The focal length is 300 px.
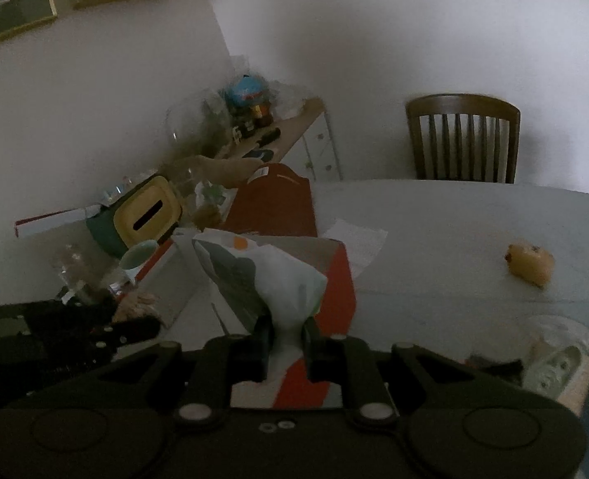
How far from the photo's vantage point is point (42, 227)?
435mm

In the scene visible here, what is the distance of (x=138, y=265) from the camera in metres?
0.499

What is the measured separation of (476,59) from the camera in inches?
31.17

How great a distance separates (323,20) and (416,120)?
500 mm

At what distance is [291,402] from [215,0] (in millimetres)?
1334

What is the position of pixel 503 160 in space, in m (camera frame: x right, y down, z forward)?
(0.764, -0.295, 0.906)

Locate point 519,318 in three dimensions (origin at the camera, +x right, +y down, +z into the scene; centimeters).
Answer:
(26.5, 8.9, 28.0)

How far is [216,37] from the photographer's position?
0.990 metres

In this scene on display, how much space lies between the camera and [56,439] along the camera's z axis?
3.4 centimetres

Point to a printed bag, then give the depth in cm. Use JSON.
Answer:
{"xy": [269, 283], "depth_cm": 11.9}

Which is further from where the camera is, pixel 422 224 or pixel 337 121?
pixel 337 121

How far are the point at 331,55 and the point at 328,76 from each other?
0.279ft

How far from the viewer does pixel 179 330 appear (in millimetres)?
415

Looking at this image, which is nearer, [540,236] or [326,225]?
[540,236]

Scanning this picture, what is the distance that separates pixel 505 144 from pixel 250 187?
36.17 inches

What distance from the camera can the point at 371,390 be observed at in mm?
64

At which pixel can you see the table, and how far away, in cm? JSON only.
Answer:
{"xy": [437, 226], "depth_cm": 44.5}

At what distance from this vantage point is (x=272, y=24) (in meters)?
0.953
